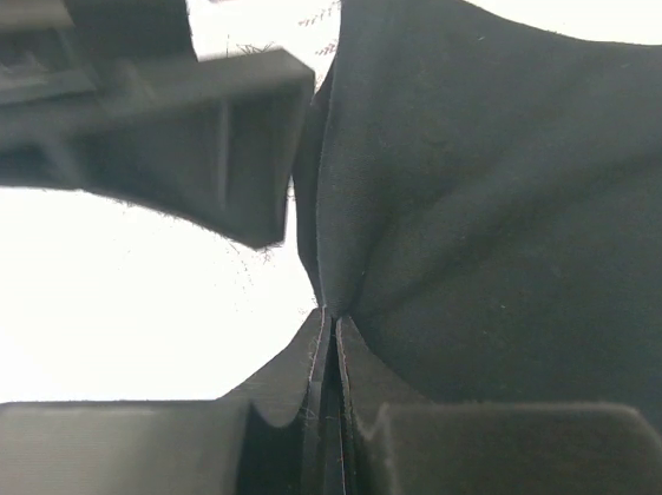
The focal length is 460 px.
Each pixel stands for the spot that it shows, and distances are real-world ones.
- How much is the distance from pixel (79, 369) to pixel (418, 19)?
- Approximately 26.9 centimeters.
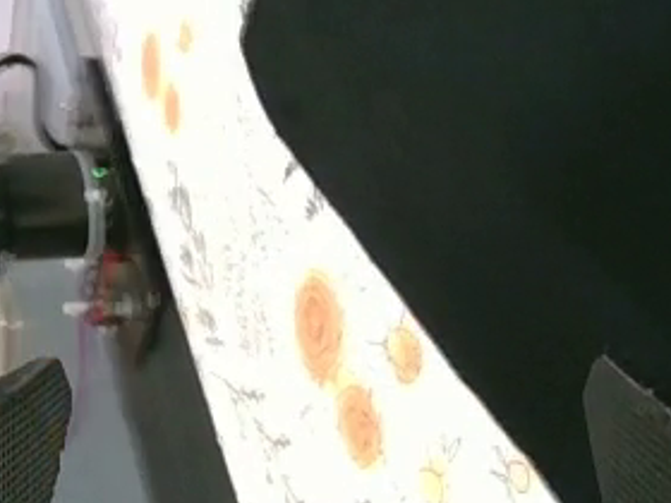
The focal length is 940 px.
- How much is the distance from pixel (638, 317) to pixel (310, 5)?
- Approximately 15.1 centimeters.
